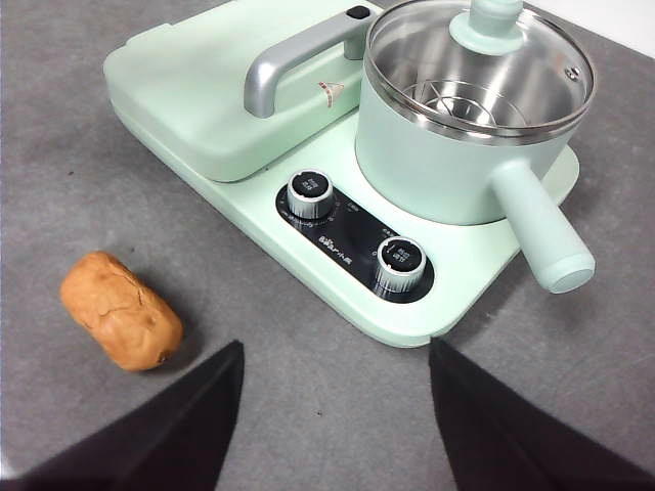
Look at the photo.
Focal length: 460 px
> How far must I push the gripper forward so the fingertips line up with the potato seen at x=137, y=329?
~14.9 centimeters
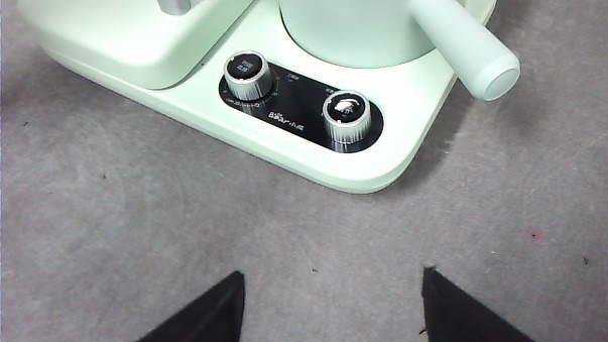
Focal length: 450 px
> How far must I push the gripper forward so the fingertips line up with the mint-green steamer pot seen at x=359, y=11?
~22.1 centimeters
